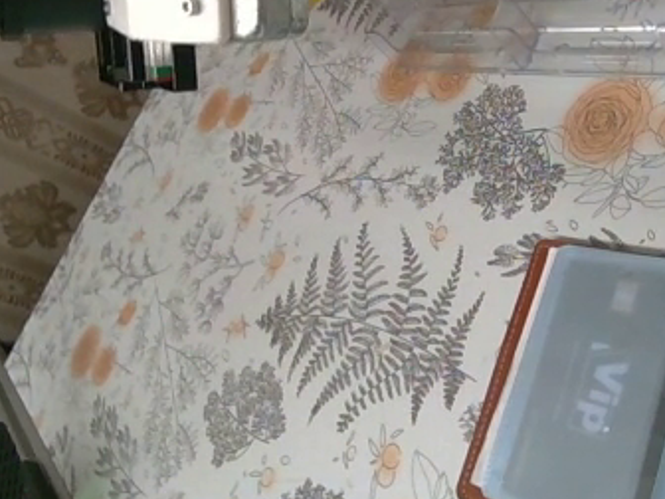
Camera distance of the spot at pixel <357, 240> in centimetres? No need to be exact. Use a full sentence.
The camera is separated from the spot at pixel <357, 240> by 40 centimetres.
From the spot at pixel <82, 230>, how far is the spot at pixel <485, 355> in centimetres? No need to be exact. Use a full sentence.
The real-world distance between the spot at pixel <82, 230> and the spot at pixel <485, 355> is approximately 49 centimetres.
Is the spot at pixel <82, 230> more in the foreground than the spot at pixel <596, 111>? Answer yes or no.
No
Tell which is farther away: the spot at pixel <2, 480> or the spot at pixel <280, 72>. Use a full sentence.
Seen from the camera, of the spot at pixel <2, 480> and the spot at pixel <280, 72> the further one is the spot at pixel <280, 72>.
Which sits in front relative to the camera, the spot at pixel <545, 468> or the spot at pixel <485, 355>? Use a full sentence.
The nearer to the camera, of the spot at pixel <545, 468> and the spot at pixel <485, 355>, is the spot at pixel <545, 468>.
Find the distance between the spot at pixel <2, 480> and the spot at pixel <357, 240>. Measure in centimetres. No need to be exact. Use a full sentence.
The 3D distance between the spot at pixel <2, 480> and the spot at pixel <357, 240> comes to 31 centimetres.
